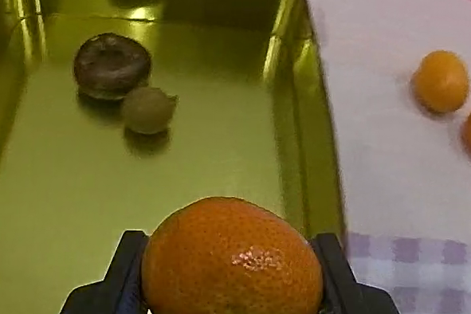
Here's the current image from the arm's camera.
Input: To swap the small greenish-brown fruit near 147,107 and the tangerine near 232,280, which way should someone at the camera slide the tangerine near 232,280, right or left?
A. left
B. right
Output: A.
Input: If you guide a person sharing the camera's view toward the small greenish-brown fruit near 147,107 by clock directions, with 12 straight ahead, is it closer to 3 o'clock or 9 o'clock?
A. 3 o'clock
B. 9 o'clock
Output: B.
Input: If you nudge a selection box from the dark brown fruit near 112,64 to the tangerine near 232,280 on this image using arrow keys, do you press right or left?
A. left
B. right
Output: B.
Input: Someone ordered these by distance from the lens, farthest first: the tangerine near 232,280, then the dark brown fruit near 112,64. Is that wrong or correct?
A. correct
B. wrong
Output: B.
